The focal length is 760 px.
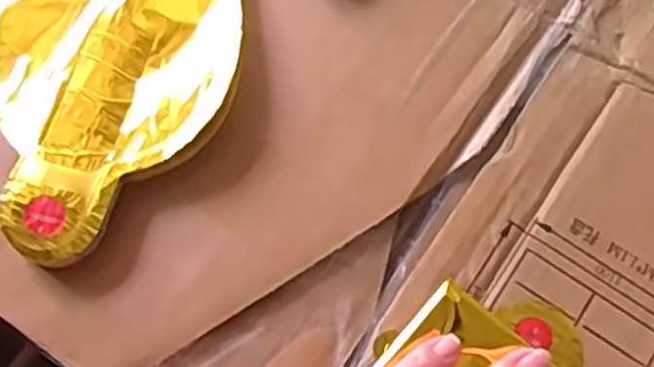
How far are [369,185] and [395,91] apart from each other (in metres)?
0.047

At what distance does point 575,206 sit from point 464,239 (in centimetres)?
5.1

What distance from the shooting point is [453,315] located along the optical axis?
0.306 m

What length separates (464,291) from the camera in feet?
1.013

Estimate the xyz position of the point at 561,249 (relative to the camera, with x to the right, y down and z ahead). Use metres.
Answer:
(0.099, 0.028, 0.318)

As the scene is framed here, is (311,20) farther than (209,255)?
Yes

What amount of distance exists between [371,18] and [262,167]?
90mm

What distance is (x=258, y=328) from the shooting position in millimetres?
308

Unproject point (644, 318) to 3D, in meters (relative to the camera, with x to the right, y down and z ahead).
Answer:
(0.131, 0.056, 0.307)

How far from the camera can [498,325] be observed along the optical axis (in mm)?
305

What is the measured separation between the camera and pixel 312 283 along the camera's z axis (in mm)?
312

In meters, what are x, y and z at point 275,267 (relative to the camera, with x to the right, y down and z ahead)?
(-0.021, 0.035, 0.312)

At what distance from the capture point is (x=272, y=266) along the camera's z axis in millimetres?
312

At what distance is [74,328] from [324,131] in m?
0.131

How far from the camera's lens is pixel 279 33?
35.0 cm

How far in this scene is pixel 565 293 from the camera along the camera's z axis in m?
0.312

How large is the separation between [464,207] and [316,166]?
0.066 m

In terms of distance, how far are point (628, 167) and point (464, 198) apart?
0.242 ft

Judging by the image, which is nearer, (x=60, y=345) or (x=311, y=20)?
(x=60, y=345)

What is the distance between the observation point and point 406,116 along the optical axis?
1.104 feet

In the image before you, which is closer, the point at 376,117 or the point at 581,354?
the point at 581,354
